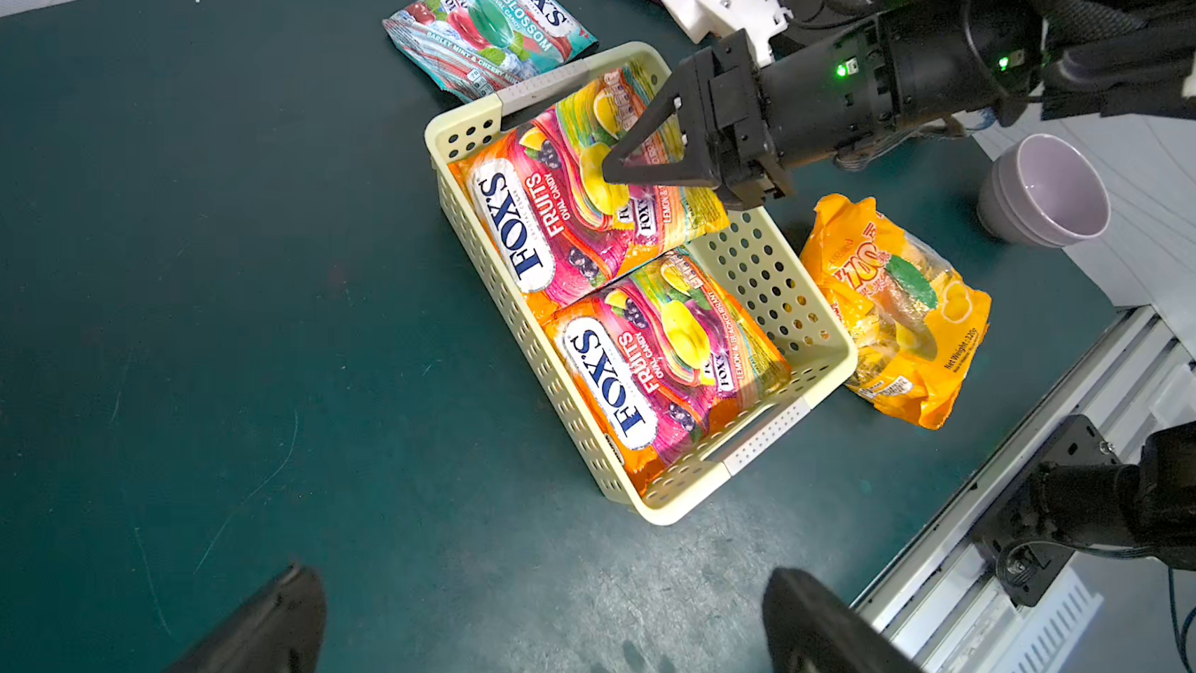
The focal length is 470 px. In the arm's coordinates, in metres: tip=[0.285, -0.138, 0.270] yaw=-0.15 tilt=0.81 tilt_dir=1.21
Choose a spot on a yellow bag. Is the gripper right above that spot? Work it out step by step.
Yellow bag: pixel (909, 311)
Going straight down, the gripper lands at: (467, 522)
Offset right in the image ~ 0.364 m
Offset up in the image ~ 0.155 m
Image right, in the arm's axes = (cos(yaw), sin(yaw)) = (cos(-0.15), sin(-0.15)) = (0.989, -0.149)
Image up, in the arm's axes = (-sin(yaw), cos(yaw)) = (0.149, 0.989)
Move = offset right * image right + offset up * image up = 0.364 * (0.989, -0.149) + 0.155 * (0.149, 0.989) = (0.383, 0.099) m
Goal = tip + move = (0.285, -0.138) + (0.383, 0.099) = (0.668, -0.039) m
Length of the move = sqrt(0.383**2 + 0.099**2) = 0.396 m
Lined up (within 0.02 m)? 0.396 >= 0.02, so no
